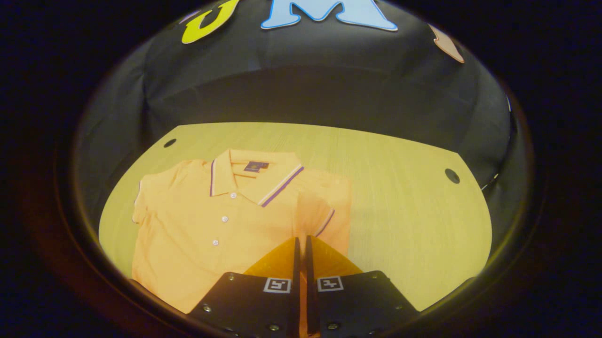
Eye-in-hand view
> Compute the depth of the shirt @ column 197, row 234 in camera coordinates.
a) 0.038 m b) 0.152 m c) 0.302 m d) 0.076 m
b
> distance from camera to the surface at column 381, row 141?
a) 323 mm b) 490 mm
a
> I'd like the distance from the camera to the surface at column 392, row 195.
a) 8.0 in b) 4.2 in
a
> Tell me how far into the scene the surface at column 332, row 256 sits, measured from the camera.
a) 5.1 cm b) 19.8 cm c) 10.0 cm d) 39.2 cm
c
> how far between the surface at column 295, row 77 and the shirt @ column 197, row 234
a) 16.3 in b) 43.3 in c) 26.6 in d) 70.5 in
a
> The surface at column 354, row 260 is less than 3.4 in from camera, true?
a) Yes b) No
b
